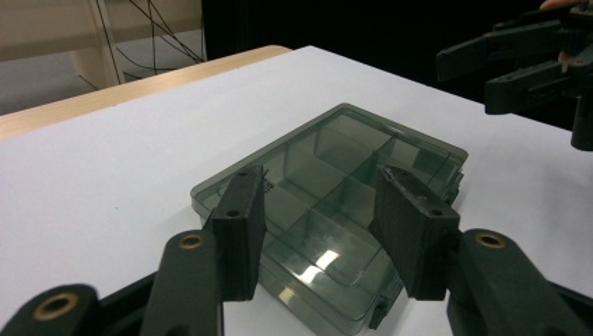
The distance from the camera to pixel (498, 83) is 7.2 inches.
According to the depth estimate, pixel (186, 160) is 11.8 inches from the camera.
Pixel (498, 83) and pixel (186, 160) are 10.4 inches apart.
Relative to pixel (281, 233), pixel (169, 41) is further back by 65.4 inches.
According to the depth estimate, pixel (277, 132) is 14.1 inches from the camera.
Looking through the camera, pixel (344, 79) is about 19.8 inches away.
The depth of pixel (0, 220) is 8.8 inches.
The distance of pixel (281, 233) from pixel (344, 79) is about 14.7 inches.
